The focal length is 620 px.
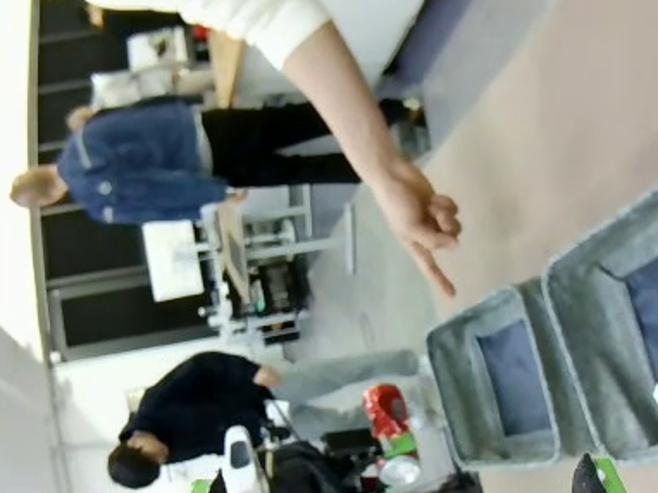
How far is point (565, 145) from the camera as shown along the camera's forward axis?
0.699m

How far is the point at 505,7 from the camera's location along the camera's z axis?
2.252 metres

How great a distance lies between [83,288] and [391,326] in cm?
409.4

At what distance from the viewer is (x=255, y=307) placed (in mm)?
5557

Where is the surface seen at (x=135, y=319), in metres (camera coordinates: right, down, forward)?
(-2.060, 0.742, 6.485)

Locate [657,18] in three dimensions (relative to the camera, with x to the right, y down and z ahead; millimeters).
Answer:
(310, -229, 528)

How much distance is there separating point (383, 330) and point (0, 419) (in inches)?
109.12

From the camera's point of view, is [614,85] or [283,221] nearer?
[614,85]

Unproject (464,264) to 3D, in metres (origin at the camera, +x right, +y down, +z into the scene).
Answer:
(0.211, 0.026, 0.977)

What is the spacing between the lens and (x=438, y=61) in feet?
9.230

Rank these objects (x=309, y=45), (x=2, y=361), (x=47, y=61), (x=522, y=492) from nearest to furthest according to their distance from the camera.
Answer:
(x=309, y=45) < (x=522, y=492) < (x=2, y=361) < (x=47, y=61)

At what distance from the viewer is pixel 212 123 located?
2.789m

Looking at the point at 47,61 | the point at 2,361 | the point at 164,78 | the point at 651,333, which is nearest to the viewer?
the point at 651,333

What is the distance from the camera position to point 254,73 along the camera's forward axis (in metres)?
3.139

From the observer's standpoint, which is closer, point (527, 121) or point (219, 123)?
point (527, 121)

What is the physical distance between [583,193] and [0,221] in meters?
6.832

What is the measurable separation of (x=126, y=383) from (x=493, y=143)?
19.629 feet

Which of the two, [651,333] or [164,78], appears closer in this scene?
[651,333]

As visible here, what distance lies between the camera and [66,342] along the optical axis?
6.186 metres

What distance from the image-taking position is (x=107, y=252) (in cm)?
669.8

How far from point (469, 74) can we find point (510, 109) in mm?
1889

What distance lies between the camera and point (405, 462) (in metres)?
0.684

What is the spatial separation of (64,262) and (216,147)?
14.728 ft
